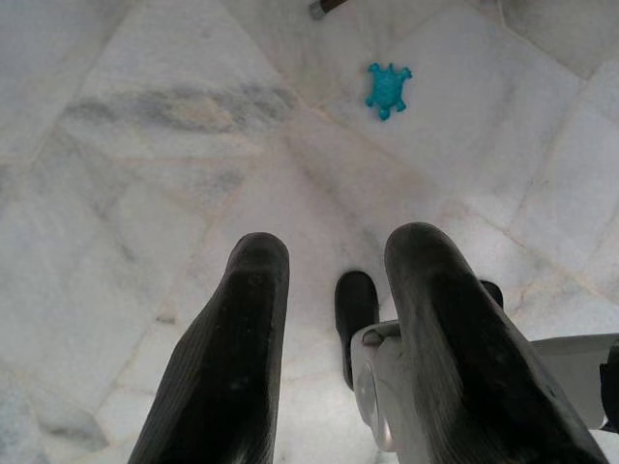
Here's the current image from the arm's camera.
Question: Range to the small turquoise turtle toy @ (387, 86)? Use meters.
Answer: 0.633 m

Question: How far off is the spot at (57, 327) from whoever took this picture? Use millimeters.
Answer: 648 mm

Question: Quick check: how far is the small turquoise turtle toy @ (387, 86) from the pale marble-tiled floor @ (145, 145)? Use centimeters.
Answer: 40.5 cm

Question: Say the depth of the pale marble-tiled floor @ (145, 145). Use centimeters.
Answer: 64.8 cm

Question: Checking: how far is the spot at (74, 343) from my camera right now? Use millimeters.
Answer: 647 mm

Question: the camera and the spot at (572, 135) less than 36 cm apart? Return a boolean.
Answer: False

